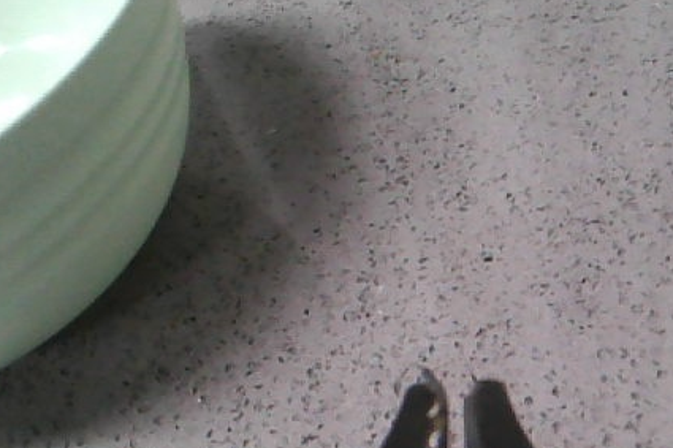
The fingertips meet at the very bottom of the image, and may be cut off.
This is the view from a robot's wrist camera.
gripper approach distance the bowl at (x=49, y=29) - 20.0 cm
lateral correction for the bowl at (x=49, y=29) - Left
